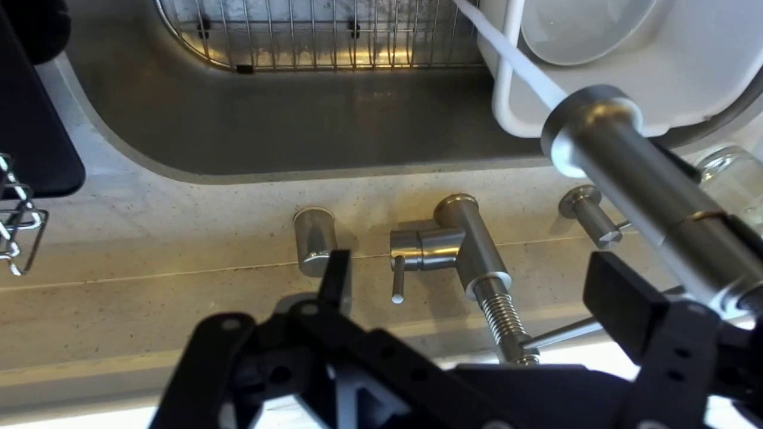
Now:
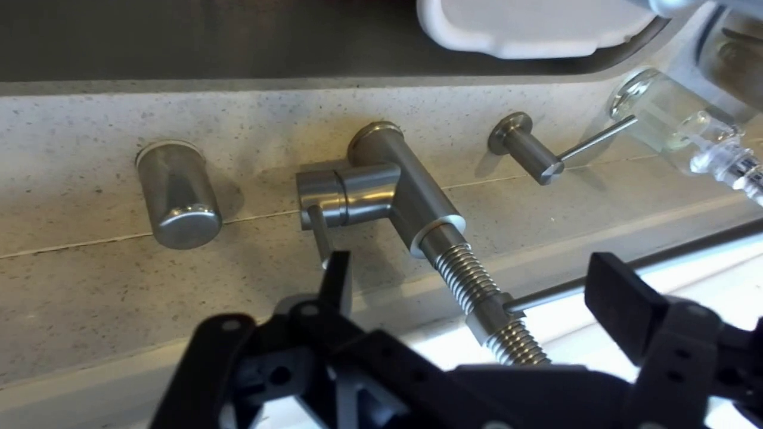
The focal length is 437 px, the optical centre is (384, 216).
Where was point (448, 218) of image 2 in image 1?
[496, 273]
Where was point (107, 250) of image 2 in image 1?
[273, 271]
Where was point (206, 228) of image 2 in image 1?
hidden
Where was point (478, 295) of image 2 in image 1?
[506, 333]
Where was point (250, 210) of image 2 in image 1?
[362, 251]
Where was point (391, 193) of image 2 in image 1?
[456, 249]
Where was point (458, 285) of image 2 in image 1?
[493, 323]
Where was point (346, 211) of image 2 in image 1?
[422, 260]
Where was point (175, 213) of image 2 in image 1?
[312, 255]
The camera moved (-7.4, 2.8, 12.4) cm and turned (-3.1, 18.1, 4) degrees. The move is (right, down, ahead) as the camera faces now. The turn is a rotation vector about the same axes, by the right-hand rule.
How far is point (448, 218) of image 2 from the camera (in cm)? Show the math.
Match in image 1: (496, 273)
Lens distortion: small
Without the rotation = (496, 273) rotated by (3.1, -18.1, -4) degrees = (358, 245)
Parallax in x = 358 - 448 = -90 px
Pixels from centre = 358 - 384 = -26 px
Depth = (focal length · move right - pixels from centre · move ahead) / parallax = (437 · (-7.4) - (-26) · 12.4) / (-90) = (-3233.8 - (-322.4)) / (-90) = -2911.4 / (-90) = 32.3 cm
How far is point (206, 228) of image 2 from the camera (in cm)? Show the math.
Match in image 1: hidden, so can't triangulate
Estimated depth ≈ 28.4 cm
